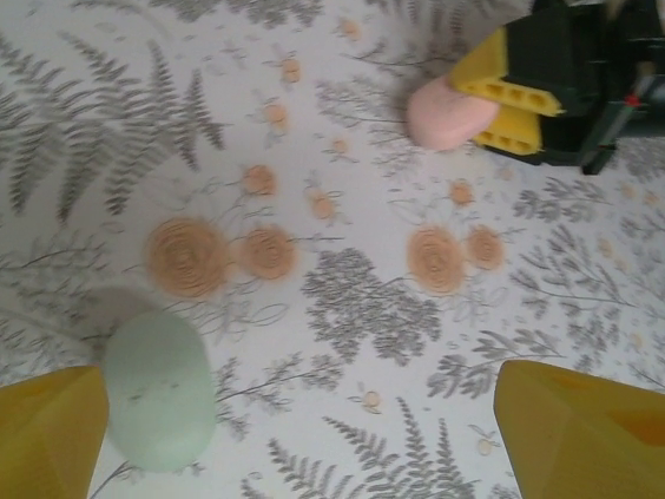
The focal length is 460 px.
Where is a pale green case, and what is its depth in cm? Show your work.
Pixel: (158, 392)
Edge pixels: (150, 311), (169, 470)
Span in pixels = √((169 - 150)² + (470 - 311)²) = 160 px
True span ≈ 6.0 cm
Distance = focal length · true span / span in pixels = 460 · 6.0 / 160 = 17.2 cm
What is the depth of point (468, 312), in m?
0.273
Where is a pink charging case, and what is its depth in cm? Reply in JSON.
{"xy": [442, 115], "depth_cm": 27.8}
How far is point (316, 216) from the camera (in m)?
0.253
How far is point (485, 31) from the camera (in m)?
0.369
